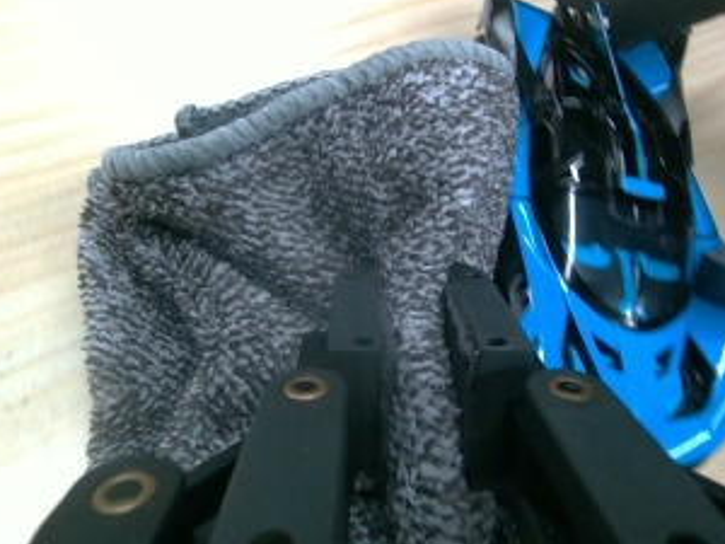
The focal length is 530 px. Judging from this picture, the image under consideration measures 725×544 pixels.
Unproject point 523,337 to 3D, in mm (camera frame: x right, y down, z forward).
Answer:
(23, 9, 75)

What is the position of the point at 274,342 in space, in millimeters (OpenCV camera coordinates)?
(-16, 13, 95)

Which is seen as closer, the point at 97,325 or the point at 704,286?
the point at 97,325

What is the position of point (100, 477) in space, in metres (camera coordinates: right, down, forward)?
(-0.029, 0.023, 0.058)

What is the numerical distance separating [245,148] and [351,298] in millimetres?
32

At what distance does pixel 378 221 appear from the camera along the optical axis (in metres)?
0.09

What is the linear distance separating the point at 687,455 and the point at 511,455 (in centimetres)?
6.7

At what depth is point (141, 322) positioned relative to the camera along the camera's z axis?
0.319ft

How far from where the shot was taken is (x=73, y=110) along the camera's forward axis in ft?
0.48

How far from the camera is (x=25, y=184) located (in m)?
0.13

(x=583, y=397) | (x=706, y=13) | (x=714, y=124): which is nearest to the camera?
(x=583, y=397)

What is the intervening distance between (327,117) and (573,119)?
8.4 cm

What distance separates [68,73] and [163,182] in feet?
0.29

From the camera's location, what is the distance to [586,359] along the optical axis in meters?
0.12

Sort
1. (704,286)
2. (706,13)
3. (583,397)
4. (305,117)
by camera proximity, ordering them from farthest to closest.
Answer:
(706,13)
(704,286)
(305,117)
(583,397)

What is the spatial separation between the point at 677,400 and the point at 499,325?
0.224 feet

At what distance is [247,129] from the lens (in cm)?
8.9

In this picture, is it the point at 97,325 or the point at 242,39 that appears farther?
the point at 242,39

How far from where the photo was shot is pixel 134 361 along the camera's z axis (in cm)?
9.5

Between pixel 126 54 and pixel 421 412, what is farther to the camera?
pixel 126 54

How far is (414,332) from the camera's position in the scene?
0.275 feet

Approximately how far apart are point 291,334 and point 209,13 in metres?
0.13

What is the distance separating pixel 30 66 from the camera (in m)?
0.15
